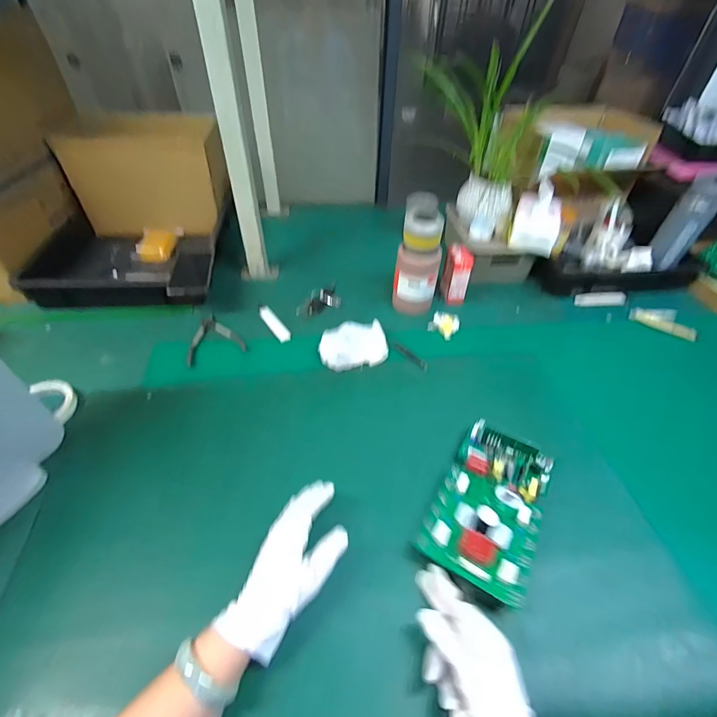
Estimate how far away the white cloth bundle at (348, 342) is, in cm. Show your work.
Edges: (317, 348), (388, 348)
True size parallel to the image plane ≈ 13.7 cm
Size in pixels = 388 − 317 = 71 px
Focal length ≈ 370 px
Depth = focal length × true size / size in pixels = 370 × 13.7 / 71 = 71.4 cm
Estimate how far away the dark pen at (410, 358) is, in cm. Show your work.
Edges: (393, 343), (427, 368)
True size parallel to the image plane ≈ 8.1 cm
Size in pixels = √((427 − 393)² + (368 − 343)²) = 42 px
Depth = focal length × true size / size in pixels = 370 × 8.1 / 42 = 71.4 cm
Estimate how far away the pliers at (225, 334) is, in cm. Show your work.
Edges: (186, 361), (246, 344)
True size parallel to the image plane ≈ 12.3 cm
Size in pixels = √((246 − 186)² + (361 − 344)²) = 62 px
Depth = focal length × true size / size in pixels = 370 × 12.3 / 62 = 73.4 cm
